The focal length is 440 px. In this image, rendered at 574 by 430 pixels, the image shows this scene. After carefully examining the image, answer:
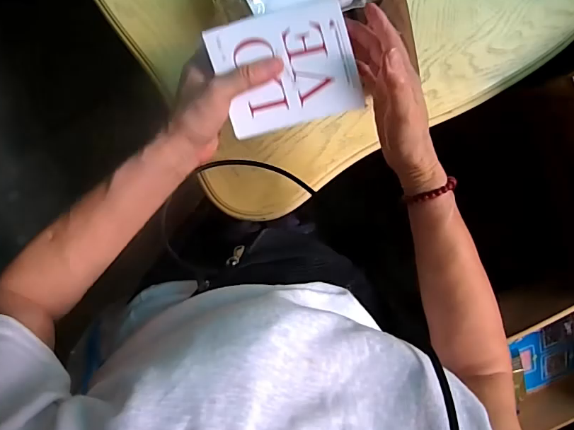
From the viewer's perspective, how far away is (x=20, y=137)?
1.28 meters

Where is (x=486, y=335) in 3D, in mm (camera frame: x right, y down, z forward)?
(182, 106, 351)

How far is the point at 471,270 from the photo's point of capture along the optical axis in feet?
1.18

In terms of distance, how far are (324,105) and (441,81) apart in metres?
0.24

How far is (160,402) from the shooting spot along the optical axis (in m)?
0.19

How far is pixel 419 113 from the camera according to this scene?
0.33 meters

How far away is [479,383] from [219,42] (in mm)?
352

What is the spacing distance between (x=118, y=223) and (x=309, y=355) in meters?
0.19

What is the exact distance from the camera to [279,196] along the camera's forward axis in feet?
1.76

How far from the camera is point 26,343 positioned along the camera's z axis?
9.25 inches

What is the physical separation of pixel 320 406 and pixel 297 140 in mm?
348

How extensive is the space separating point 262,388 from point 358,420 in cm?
6.3

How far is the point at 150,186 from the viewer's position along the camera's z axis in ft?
1.12

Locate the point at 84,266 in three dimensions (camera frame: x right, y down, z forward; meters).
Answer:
(-0.166, 0.044, 0.331)

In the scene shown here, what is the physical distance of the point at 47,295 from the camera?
31.3cm

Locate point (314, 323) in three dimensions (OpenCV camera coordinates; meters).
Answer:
(0.020, 0.070, 0.279)

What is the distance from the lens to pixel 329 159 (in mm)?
528
